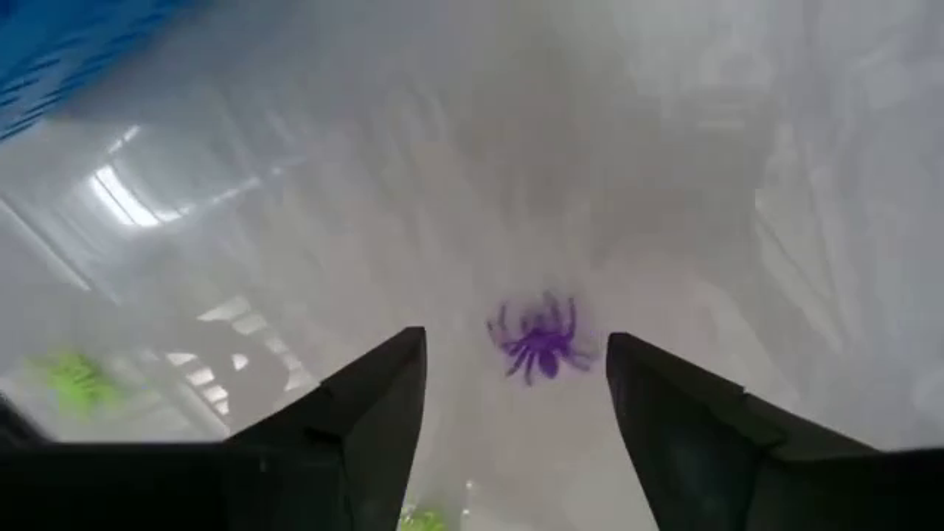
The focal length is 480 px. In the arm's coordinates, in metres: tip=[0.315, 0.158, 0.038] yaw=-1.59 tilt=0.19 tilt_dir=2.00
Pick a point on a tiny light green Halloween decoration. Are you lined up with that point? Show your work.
Tiny light green Halloween decoration: pixel (86, 390)
Where the gripper would land: (538, 275)
Error right in the image: about -0.178 m
Error up in the image: about -0.065 m
Image right, in the arm's axes = (cos(yaw), sin(yaw)) = (cos(-1.59), sin(-1.59)) = (-0.019, -1.000)
Image up, in the arm's axes = (-sin(yaw), cos(yaw)) = (1.000, -0.019)
Move = error right * image right + error up * image up = -0.178 * (-0.019, -1.000) + (-0.065) * (1.000, -0.019) = (-0.062, 0.179) m
Goal = tip + move = (0.315, 0.158) + (-0.062, 0.179) = (0.253, 0.337) m
Length of the move = sqrt((-0.062)^2 + 0.179^2) = 0.189 m
Lined up (within 0.02 m)? 0.189 >= 0.02, so no
